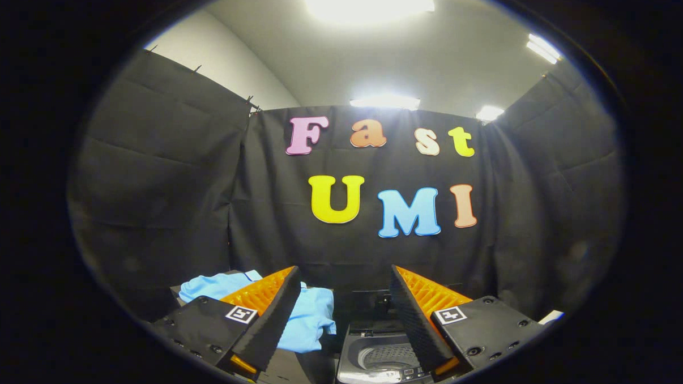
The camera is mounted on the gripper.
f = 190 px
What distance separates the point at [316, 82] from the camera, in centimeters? 234.2
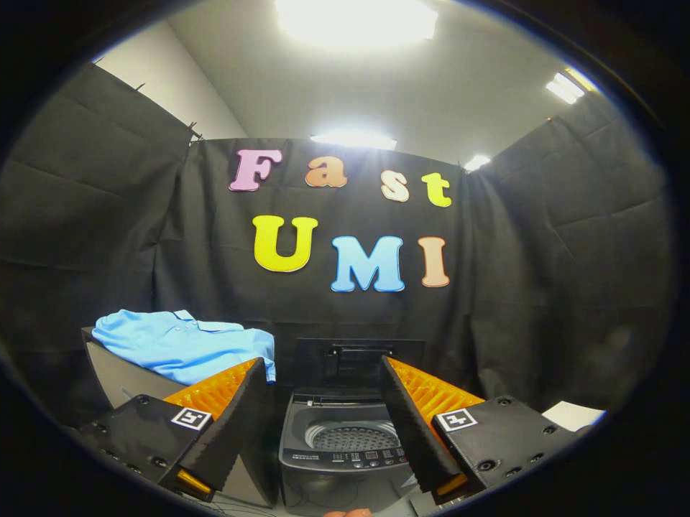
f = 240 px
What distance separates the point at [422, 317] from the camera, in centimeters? 110.5
